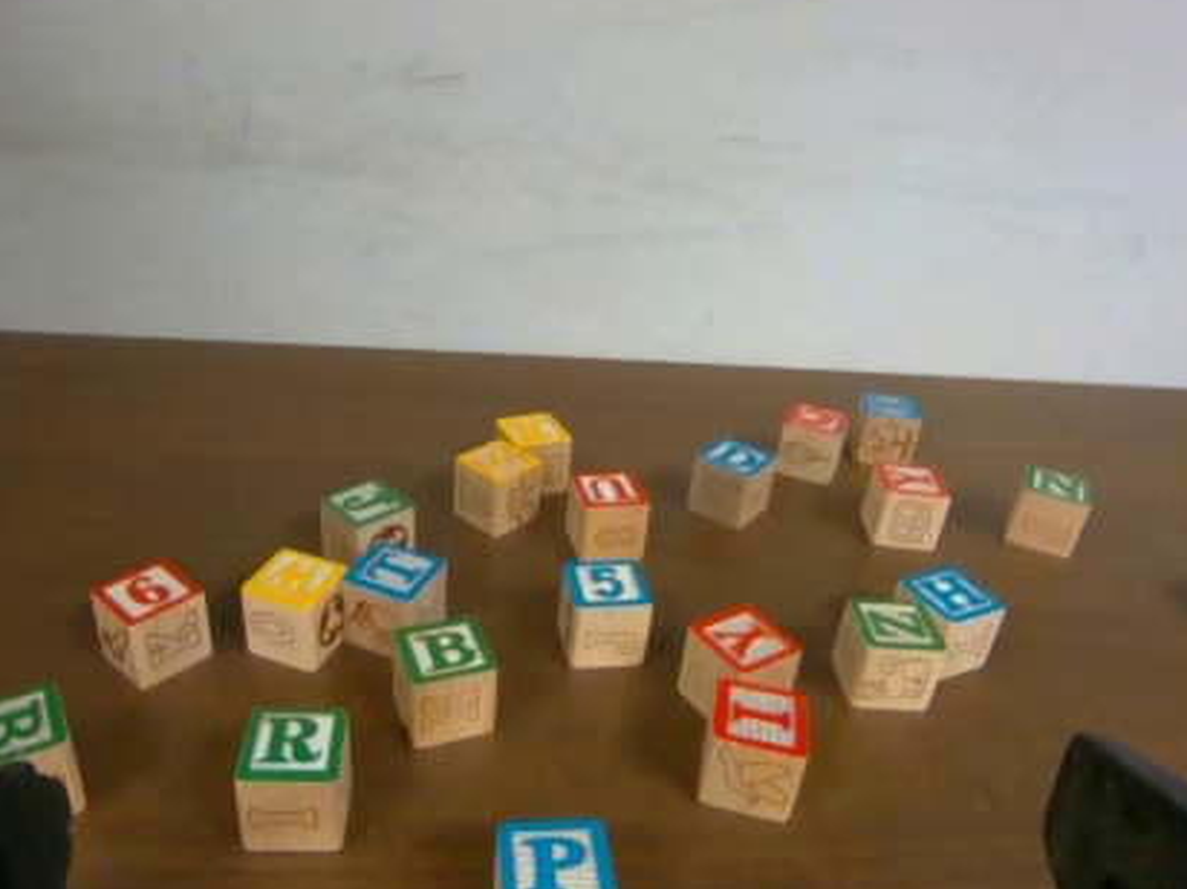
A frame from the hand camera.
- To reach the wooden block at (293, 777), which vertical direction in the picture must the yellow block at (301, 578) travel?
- down
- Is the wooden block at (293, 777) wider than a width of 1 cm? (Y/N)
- Y
